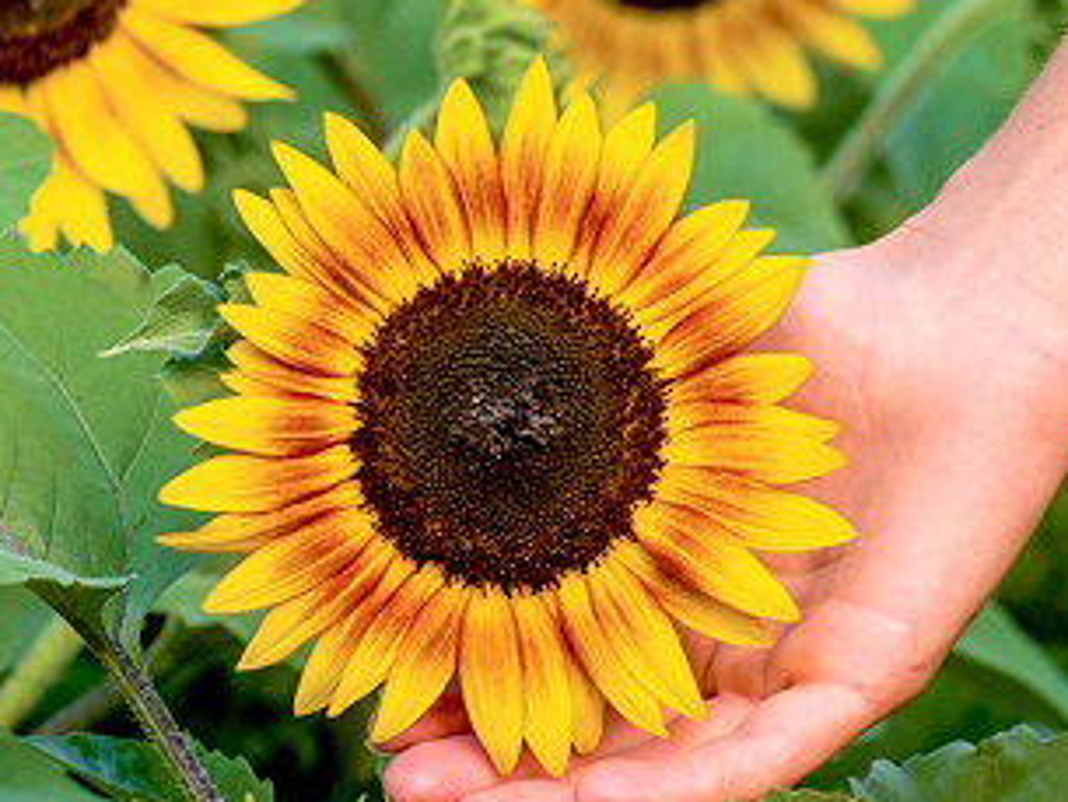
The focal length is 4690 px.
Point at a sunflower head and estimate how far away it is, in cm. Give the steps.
Position in the image: (509, 429)
Edge pixels: (502, 765), (537, 64)
Span in the image = √((537 − 502)² + (765 − 64)²) = 702 px
Actual span ≈ 16.1 cm
Distance = focal length × actual span ÷ span in the image = 4690 × 16.1 ÷ 702 = 107.6 cm
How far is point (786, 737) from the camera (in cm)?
106.2
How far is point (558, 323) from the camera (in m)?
1.084
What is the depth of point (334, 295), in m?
1.058
